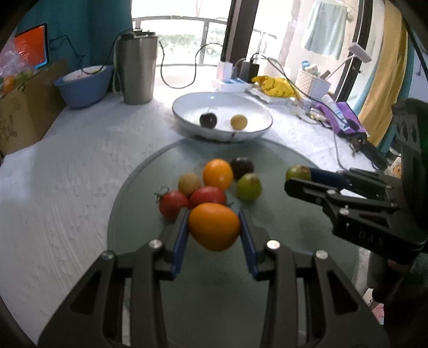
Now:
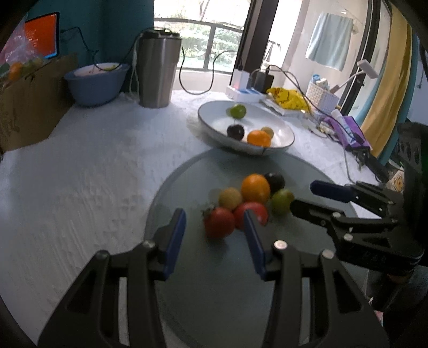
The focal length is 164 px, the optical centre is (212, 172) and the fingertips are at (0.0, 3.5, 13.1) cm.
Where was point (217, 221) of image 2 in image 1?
[171, 203]
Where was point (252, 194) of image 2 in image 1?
[212, 179]
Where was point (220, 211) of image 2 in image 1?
[173, 194]
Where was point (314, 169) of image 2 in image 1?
[297, 154]
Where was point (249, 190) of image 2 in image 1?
[209, 175]
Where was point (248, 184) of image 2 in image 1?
[209, 169]
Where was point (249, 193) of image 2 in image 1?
[209, 178]
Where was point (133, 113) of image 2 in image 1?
[116, 111]
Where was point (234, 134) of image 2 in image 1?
[206, 123]
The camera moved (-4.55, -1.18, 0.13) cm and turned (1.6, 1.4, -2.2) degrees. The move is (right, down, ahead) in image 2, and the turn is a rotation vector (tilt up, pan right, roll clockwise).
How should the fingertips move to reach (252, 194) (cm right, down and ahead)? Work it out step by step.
In image 1: (212, 179)
Lens distortion: small
With the camera's turn undone = (212, 179) rotated by (-1.6, -1.4, 2.2) degrees = (208, 184)
Shift in x = 208 − 252 = -44 px
Pixels from centre = 208 − 212 = -4 px
Depth = (focal length × move right − pixels from centre × move ahead) ÷ shift = (164 × (-4.55) − (-4) × 0.13) ÷ (-44) = (-746.2 − (-0.52)) ÷ (-44) = -745.68 ÷ (-44) = 16.9 cm
Right of the camera ≈ 4.3 cm
Down from the camera ≈ 2.3 cm
From the fingertips = (right, down, depth) − fingertips = (4.3, 2.3, 16.9) − (0.0, 3.5, 13.1) = (4.3, -1.2, 3.8) cm
Is that point where the fingertips would close? no
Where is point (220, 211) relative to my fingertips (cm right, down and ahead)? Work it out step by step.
In image 1: (173, 194)
Lens distortion: small
With the camera's turn undone = (173, 194) rotated by (-1.6, -1.4, 2.2) degrees = (168, 197)
Shift in x = 168 − 220 = -52 px
Pixels from centre = 168 − 212 = -44 px
Depth = (focal length × move right − pixels from centre × move ahead) ÷ shift = (164 × (-4.55) − (-44) × 0.13) ÷ (-52) = (-746.2 − (-5.72)) ÷ (-52) = -740.48 ÷ (-52) = 14.2 cm
Right of the camera = (x − centre x) × depth ÷ focal length = (220 − 212) × 14.2 ÷ 164 = 0.7 cm
Down from the camera = (y − centre y) × depth ÷ focal length = (211 − 172) × 14.2 ÷ 164 = 3.4 cm
From the fingertips = (right, down, depth) − fingertips = (0.7, 3.4, 14.2) − (0.0, 3.5, 13.1) = (0.7, -0.1, 1.1) cm
Is that point where the fingertips would close? maybe
